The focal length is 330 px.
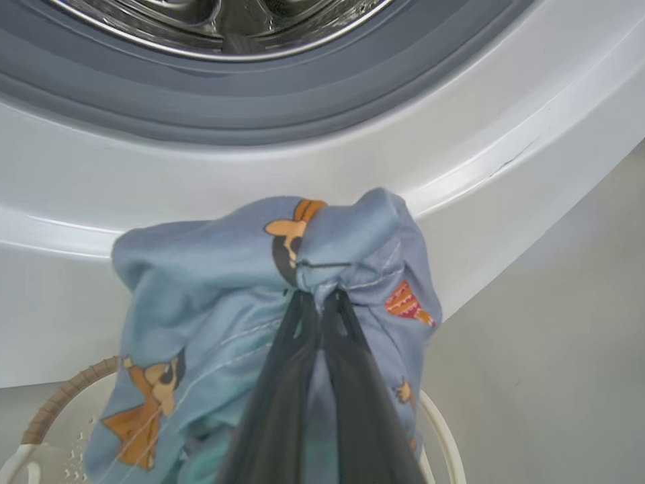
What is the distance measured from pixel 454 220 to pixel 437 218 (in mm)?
18

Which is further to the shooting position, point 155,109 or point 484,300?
point 484,300

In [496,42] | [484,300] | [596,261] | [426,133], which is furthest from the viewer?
[596,261]

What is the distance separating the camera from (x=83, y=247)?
185 mm

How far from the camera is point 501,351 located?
49.1cm

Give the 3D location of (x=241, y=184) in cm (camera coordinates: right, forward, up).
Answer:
(-4.6, 18.9, 3.2)

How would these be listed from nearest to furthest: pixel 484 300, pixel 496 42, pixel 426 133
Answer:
pixel 496 42 < pixel 426 133 < pixel 484 300

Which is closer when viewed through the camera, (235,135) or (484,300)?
(235,135)

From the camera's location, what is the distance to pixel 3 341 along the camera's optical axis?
0.22m

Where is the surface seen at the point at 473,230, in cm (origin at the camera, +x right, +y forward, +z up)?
(11.9, 26.1, 0.9)

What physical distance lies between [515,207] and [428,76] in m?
0.14

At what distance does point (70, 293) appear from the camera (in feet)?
0.65

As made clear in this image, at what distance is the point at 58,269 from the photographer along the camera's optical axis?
182 millimetres

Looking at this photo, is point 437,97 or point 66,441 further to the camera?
point 66,441

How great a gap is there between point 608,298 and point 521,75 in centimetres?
67.6

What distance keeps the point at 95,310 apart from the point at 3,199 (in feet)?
0.30

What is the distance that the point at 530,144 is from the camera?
0.653ft

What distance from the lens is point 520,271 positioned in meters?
0.62

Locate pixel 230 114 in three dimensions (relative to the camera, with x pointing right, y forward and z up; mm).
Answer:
(-47, 167, 64)

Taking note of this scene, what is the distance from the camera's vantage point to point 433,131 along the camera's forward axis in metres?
0.19

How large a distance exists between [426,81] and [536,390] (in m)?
0.49

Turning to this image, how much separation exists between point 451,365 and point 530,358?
142 mm

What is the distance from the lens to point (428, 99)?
0.17 metres
